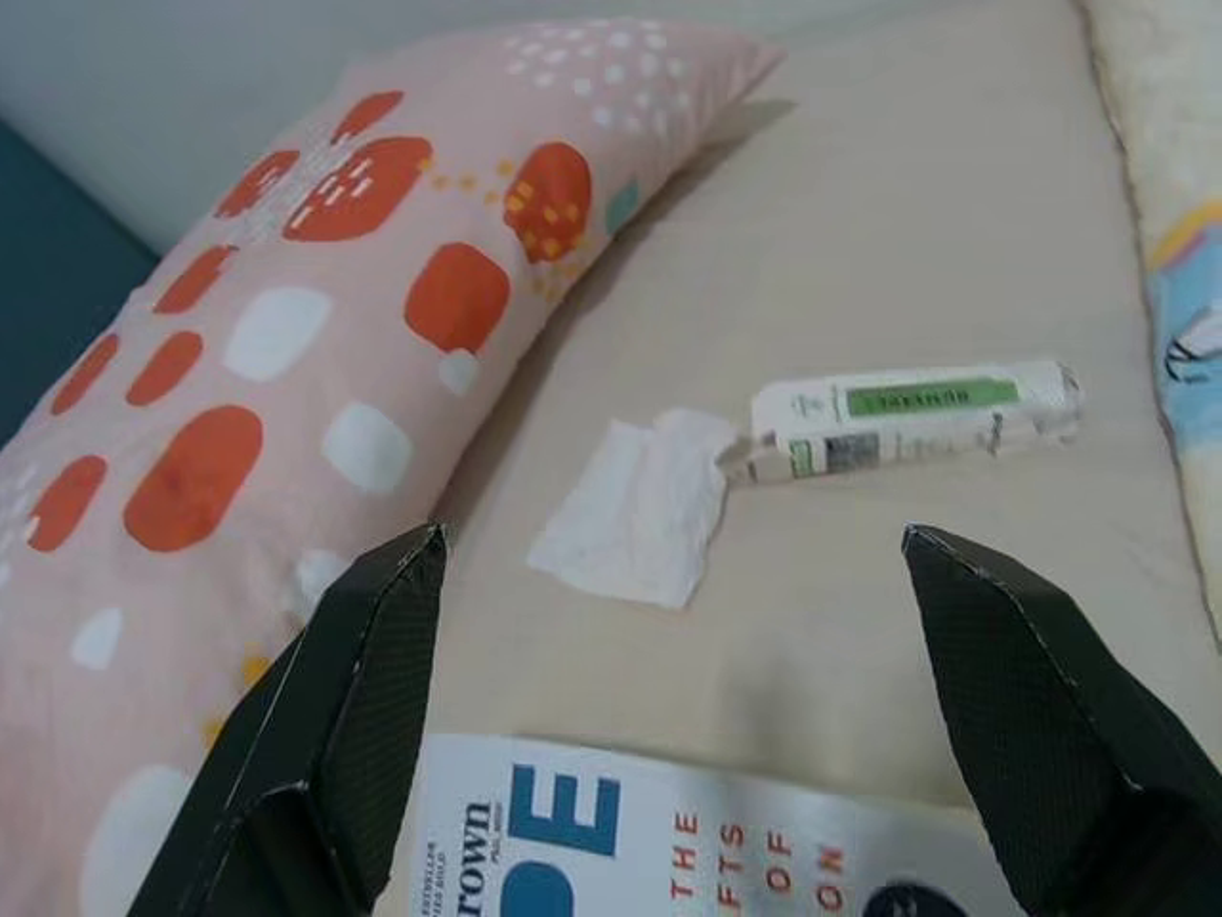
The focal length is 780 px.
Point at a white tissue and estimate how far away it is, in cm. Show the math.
Location: (631, 533)
Opposite edges: (605, 595), (660, 414)
Span in the image = √((660 - 605)² + (595 - 414)²) = 189 px
True span ≈ 8.9 cm
Distance from the camera = focal length × true span / span in the image = 780 × 8.9 / 189 = 36.7 cm
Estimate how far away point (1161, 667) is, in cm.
26.4
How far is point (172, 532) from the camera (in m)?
0.34
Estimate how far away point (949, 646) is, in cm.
10.0
